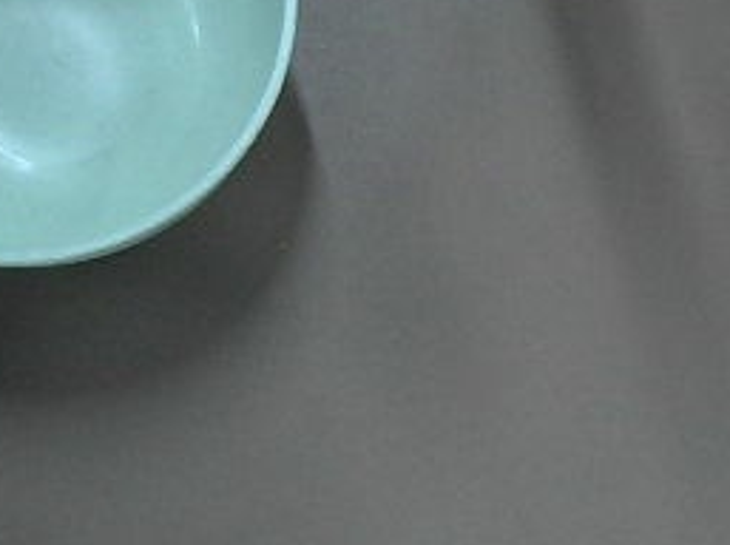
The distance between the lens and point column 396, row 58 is 389 mm.
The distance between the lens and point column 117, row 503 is 360 mm.
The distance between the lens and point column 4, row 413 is 364 mm.
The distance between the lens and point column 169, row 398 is 366 mm.
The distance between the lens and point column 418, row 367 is 369 mm.
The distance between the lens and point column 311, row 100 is 385 mm.
